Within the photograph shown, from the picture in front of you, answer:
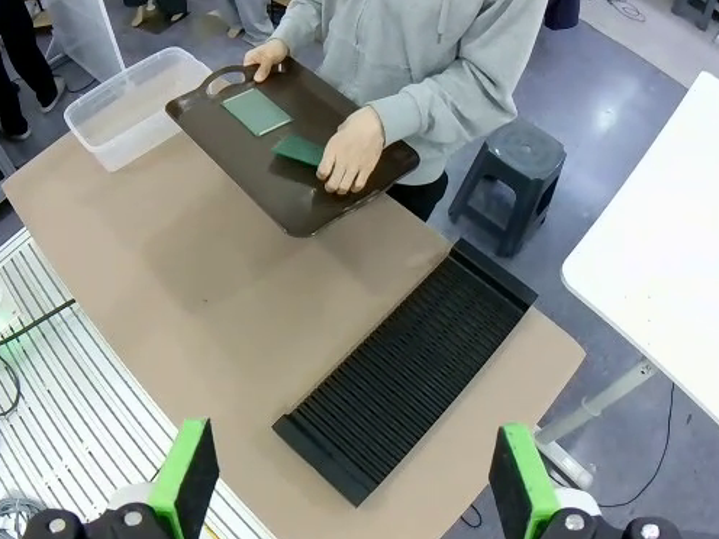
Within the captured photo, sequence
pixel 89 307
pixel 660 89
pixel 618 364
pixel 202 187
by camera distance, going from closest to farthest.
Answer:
pixel 89 307
pixel 202 187
pixel 618 364
pixel 660 89

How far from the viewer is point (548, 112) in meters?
2.486

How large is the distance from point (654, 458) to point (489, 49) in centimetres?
160.1

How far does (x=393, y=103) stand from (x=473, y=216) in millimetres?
1336

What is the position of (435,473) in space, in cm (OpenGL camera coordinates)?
(12.1, -31.7, -76.3)

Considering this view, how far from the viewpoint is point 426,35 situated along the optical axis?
31.85 inches

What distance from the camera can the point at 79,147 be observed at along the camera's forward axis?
42.75 inches

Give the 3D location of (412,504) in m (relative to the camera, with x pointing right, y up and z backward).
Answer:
(0.083, -0.360, -0.736)

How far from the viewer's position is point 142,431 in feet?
2.947

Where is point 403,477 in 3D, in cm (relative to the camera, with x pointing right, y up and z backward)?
(7.0, -32.1, -75.7)

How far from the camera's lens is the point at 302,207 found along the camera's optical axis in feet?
2.576

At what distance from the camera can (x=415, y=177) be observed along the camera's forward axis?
110.3 cm

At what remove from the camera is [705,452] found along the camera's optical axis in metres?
1.617

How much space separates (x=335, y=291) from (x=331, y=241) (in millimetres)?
109

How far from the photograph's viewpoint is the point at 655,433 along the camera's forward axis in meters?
1.660

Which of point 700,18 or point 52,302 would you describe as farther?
point 700,18

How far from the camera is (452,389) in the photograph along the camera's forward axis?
0.821 m

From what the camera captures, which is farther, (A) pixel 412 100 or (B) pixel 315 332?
(B) pixel 315 332

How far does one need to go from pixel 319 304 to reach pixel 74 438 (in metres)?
0.564

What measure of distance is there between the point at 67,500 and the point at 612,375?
180.6 cm

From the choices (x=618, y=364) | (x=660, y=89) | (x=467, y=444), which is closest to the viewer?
(x=467, y=444)

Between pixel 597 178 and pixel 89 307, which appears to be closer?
pixel 89 307

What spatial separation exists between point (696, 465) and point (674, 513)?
216 millimetres
